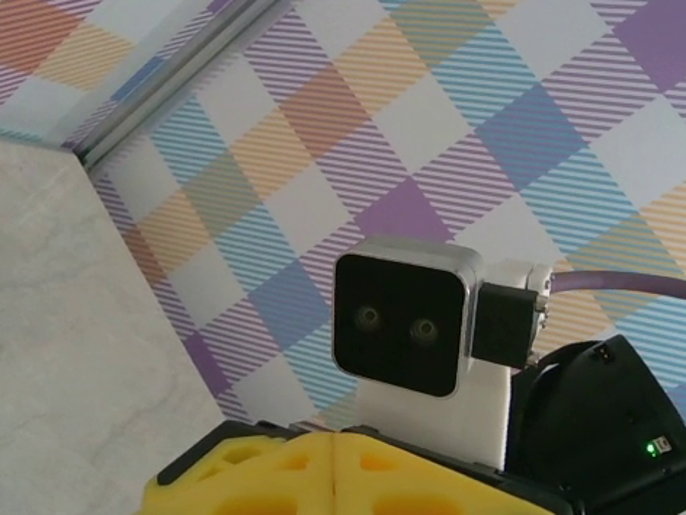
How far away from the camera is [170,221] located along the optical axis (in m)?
0.788

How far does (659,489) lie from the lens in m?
0.223

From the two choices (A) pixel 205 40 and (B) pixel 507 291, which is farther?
(A) pixel 205 40

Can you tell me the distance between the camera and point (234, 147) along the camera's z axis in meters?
0.757

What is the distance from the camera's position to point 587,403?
224mm

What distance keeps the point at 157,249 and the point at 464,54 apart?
1.571 feet

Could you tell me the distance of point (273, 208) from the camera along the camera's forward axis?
74.3 cm

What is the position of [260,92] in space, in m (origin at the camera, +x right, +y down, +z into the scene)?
(-0.108, -0.217, 0.744)

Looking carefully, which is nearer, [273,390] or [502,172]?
[502,172]

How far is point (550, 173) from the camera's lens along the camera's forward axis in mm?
645

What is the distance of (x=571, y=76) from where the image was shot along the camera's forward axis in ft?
2.082

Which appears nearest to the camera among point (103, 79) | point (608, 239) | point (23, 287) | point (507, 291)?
point (507, 291)

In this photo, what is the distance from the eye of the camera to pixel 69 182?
70.1cm

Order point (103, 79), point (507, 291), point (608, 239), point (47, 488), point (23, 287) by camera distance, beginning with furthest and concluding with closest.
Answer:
1. point (103, 79)
2. point (608, 239)
3. point (23, 287)
4. point (47, 488)
5. point (507, 291)

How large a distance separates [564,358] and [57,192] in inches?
24.38

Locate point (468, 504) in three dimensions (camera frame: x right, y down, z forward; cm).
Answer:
(1.5, 2.9, 6.9)

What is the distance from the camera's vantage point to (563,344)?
2.131ft

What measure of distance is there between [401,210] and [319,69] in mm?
210

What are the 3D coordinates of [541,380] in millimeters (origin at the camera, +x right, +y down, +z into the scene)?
(84, 52, 244)

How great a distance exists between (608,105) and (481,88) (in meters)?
0.138

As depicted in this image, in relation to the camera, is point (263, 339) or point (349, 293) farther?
point (263, 339)

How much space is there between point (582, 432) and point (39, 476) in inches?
16.10

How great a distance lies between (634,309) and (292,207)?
41.6 cm
